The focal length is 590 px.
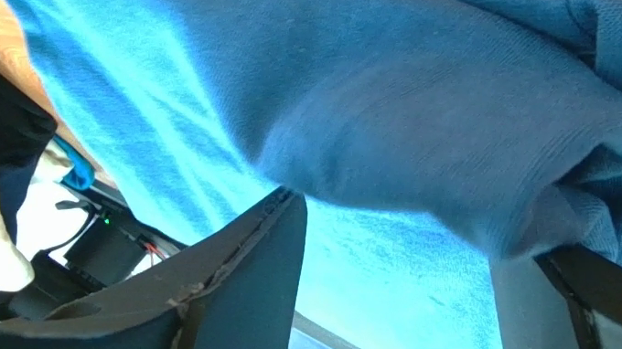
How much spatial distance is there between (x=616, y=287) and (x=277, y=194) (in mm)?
81

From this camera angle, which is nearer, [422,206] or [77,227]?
[422,206]

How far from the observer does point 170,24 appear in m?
0.14

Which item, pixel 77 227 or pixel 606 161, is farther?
pixel 77 227

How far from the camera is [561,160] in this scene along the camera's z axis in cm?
9.1

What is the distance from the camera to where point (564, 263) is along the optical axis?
9.0 cm

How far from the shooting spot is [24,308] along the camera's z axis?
570 mm

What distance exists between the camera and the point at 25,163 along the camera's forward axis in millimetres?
500

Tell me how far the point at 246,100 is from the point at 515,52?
57 mm

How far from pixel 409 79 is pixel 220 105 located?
44 mm

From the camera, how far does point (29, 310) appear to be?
0.57m

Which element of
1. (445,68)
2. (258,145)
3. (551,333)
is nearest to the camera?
(551,333)

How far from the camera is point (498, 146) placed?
9.7 cm

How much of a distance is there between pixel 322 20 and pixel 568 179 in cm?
5.8

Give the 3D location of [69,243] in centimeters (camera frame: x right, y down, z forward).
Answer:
(-23.6, 6.7, 63.3)

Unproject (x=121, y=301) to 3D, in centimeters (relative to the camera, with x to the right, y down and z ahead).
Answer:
(-2.5, 1.7, 8.5)

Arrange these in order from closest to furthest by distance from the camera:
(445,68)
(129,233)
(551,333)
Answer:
(551,333) < (445,68) < (129,233)

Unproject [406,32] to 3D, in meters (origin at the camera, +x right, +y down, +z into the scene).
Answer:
(0.019, -0.028, 0.113)

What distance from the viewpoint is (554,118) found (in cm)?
9.3

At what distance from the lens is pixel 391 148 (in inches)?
4.25

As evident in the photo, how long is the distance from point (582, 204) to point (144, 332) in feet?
0.25

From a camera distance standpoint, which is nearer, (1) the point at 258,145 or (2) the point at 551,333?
(2) the point at 551,333
